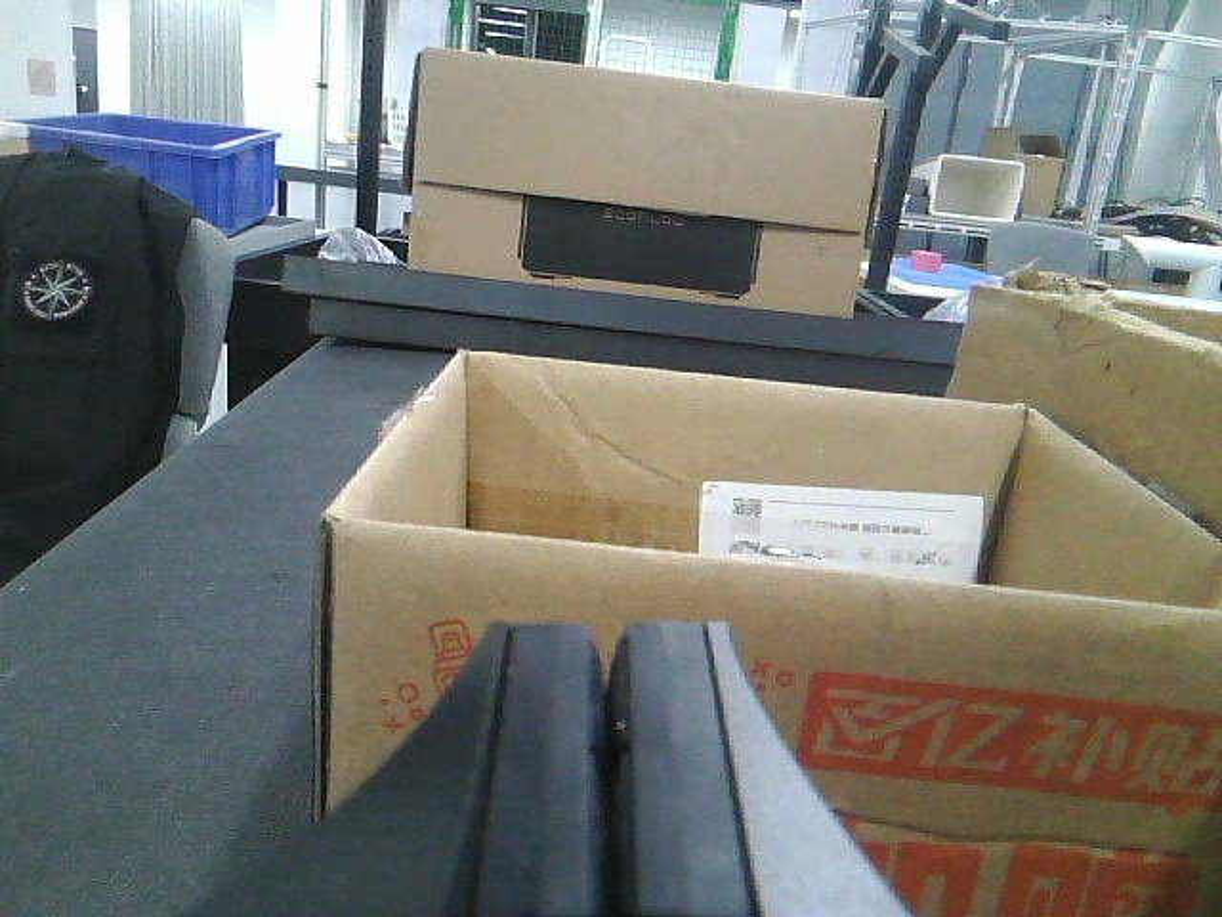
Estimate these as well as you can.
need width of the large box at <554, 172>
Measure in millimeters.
approx. 216 mm
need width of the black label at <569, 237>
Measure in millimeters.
approx. 74 mm
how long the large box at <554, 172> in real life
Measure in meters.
approx. 0.49 m
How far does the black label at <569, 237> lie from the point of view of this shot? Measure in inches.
approx. 39 in
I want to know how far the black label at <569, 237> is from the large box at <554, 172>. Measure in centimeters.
approx. 7 cm
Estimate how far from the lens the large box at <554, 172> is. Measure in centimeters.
approx. 97 cm
